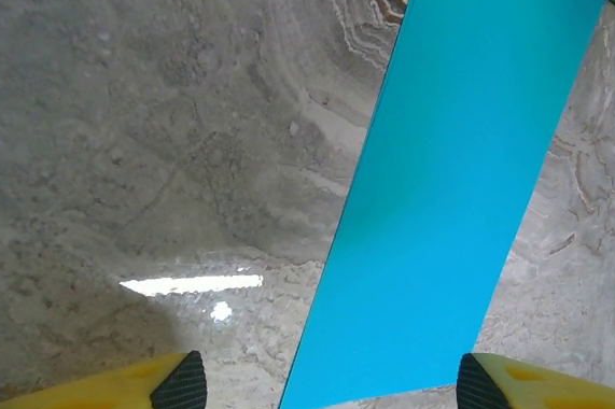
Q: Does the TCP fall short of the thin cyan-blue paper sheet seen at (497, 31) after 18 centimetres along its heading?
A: no
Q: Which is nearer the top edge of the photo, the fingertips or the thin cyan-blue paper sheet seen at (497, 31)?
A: the thin cyan-blue paper sheet seen at (497, 31)
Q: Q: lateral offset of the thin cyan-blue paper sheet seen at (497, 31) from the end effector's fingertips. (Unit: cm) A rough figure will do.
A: right: 5 centimetres
